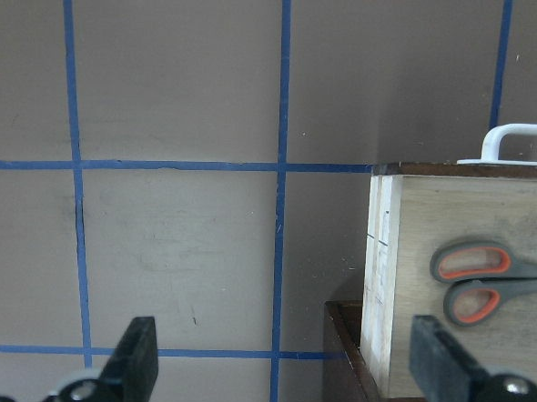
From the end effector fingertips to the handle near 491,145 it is 14.7 inches.
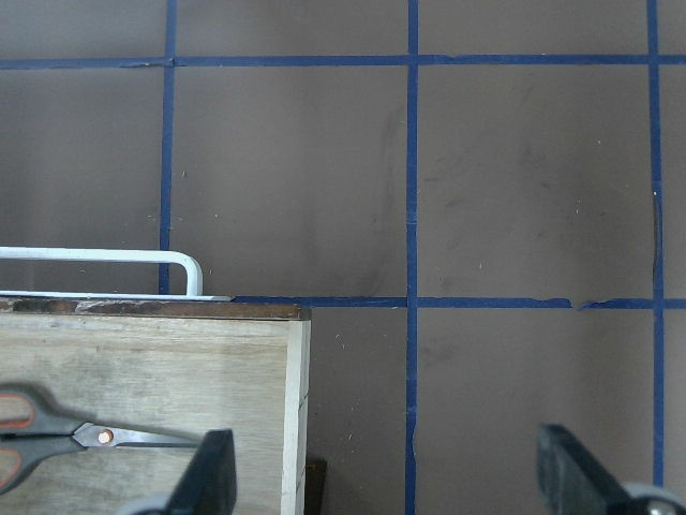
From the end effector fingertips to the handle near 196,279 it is 8.5 inches.
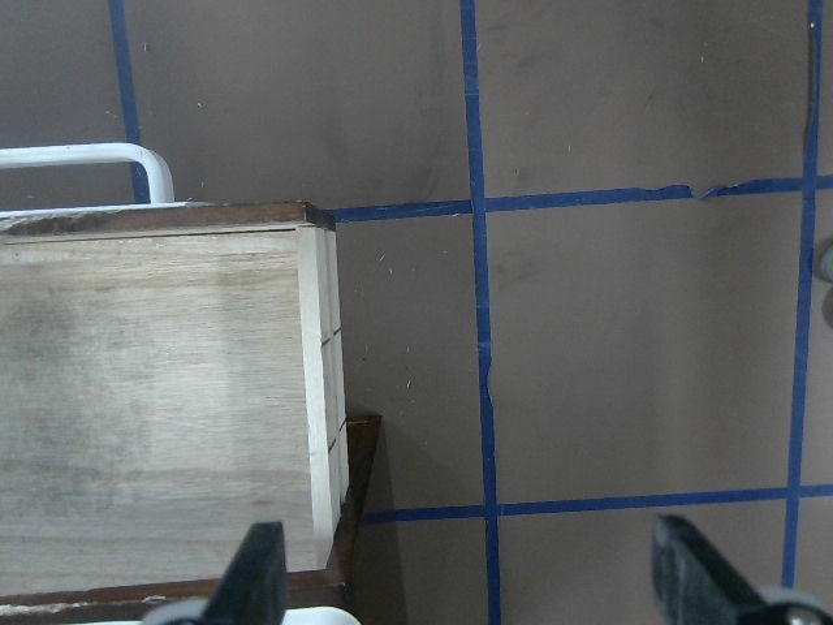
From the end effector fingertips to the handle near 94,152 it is 9.8 inches.
